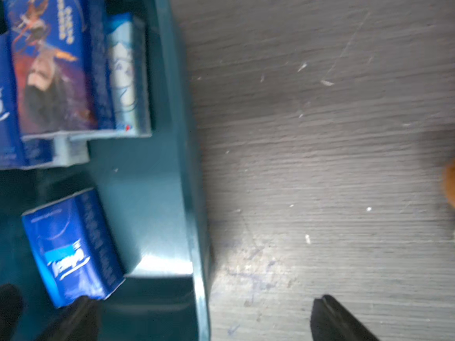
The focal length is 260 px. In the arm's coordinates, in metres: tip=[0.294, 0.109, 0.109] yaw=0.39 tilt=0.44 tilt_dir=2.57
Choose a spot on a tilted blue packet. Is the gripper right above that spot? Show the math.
Tilted blue packet: at (72, 249)
Where the gripper would land: (248, 217)
Offset right in the picture ≈ -0.120 m
Offset up in the picture ≈ -0.021 m
Picture right, in the arm's axes = (cos(yaw), sin(yaw)) = (cos(0.39), sin(0.39)) = (0.925, 0.380)
Picture up, in the arm's axes = (-sin(yaw), cos(yaw)) = (-0.380, 0.925)
Move = offset right × picture right + offset up × picture up = -0.120 × (0.925, 0.380) + (-0.021) × (-0.380, 0.925) = (-0.103, -0.065) m
New position = tip + move = (0.294, 0.109) + (-0.103, -0.065) = (0.191, 0.044) m
Length of the move = √((-0.103)² + (-0.065)²) = 0.122 m
Lined up (within 0.02 m)? 0.122 ≥ 0.02, so no
